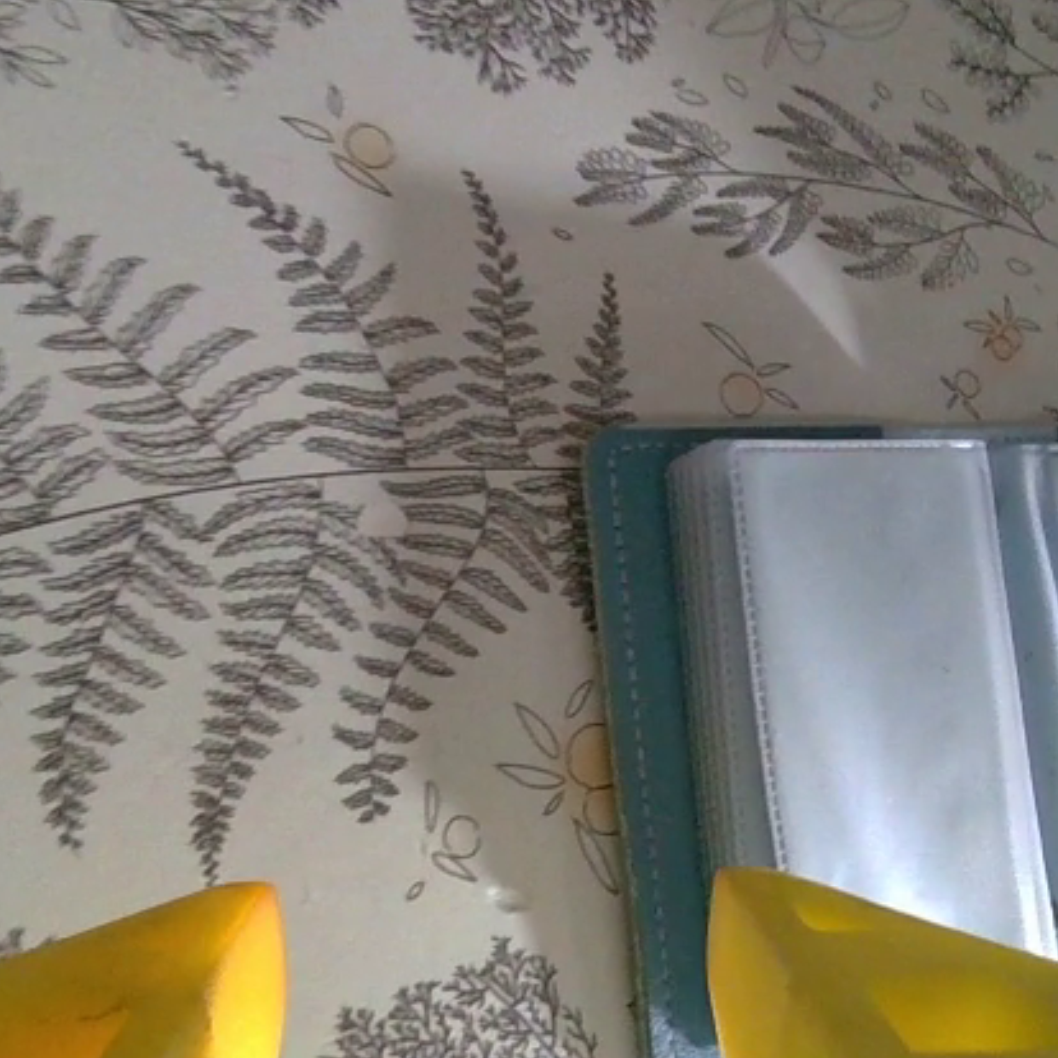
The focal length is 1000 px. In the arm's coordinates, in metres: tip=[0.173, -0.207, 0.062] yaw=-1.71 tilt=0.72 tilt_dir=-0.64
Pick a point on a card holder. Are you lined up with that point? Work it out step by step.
Card holder: pixel (931, 686)
Spot straight below the gripper: (361, 862)
Error right in the picture ≈ 0.091 m
Error up in the picture ≈ 0.024 m
Picture right, in the arm's axes = (cos(yaw), sin(yaw)) = (cos(-1.71), sin(-1.71)) = (-0.139, -0.990)
Picture up, in the arm's axes = (-sin(yaw), cos(yaw)) = (0.990, -0.139)
Move = error right × picture right + error up × picture up = 0.091 × (-0.139, -0.990) + 0.024 × (0.990, -0.139) = (0.011, -0.093) m
Target = tip + move = (0.173, -0.207) + (0.011, -0.093) = (0.184, -0.300) m
Distance to move = √(0.011² + (-0.093)²) = 0.094 m
Lined up (within 0.02 m)? 0.094 ≥ 0.02, so no
